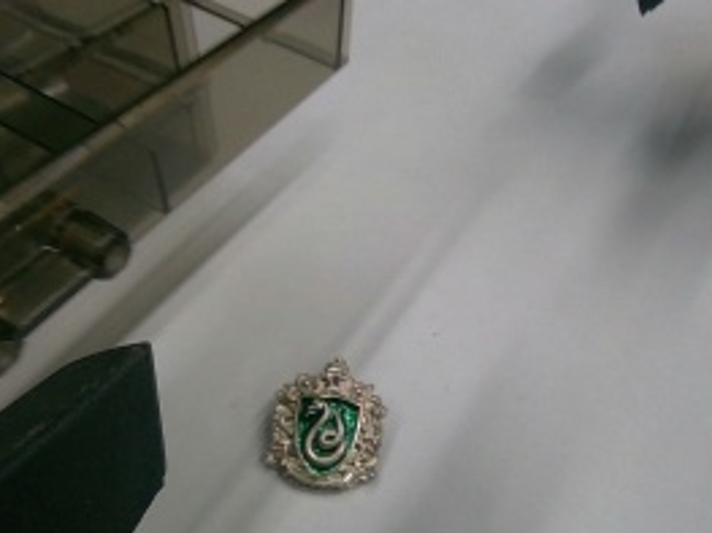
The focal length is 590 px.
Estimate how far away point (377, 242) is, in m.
0.235
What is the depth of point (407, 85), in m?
0.297
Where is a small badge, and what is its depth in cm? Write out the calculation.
Pixel: (328, 407)
Edge pixels: (317, 488), (338, 360)
Size in pixels = sqrt((338 - 317)**2 + (488 - 360)**2) = 130 px
Physical size ~ 3.9 cm
Distance from the camera = focal length * physical size / size in pixels = 590 * 3.9 / 130 = 17.7 cm
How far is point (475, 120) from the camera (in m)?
0.288
